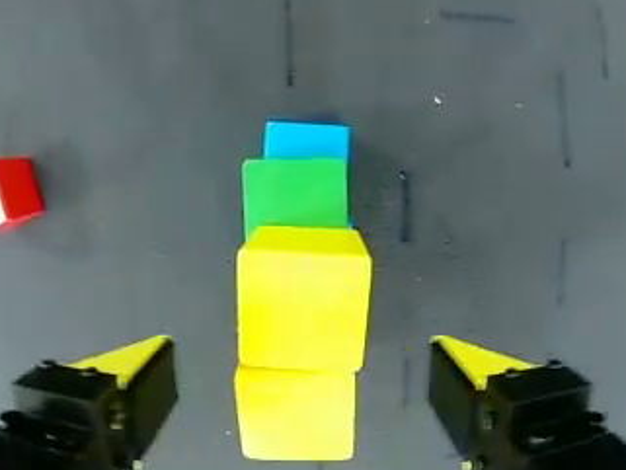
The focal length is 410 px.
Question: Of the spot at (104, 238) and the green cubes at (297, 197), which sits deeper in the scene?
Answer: the spot at (104, 238)

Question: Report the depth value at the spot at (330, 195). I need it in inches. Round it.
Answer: 5 inches

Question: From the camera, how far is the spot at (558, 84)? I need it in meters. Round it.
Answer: 0.16 meters

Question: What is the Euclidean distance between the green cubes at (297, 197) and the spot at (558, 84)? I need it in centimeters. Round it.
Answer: 14 centimeters

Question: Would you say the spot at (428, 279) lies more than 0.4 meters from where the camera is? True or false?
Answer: false

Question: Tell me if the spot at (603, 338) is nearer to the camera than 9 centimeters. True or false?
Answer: false

